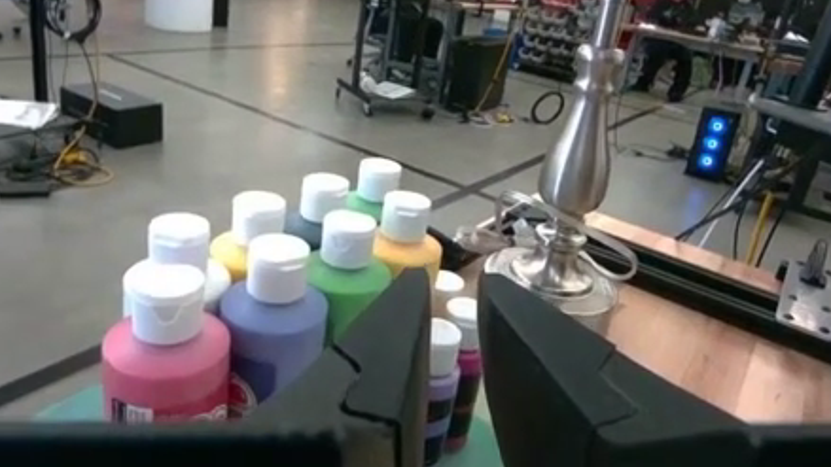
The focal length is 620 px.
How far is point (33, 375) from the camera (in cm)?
152.5
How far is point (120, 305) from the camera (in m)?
1.84
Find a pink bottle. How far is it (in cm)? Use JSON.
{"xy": [163, 345], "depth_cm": 23.7}
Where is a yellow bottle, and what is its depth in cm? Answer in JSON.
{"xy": [407, 248], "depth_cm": 35.2}
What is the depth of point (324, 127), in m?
3.77
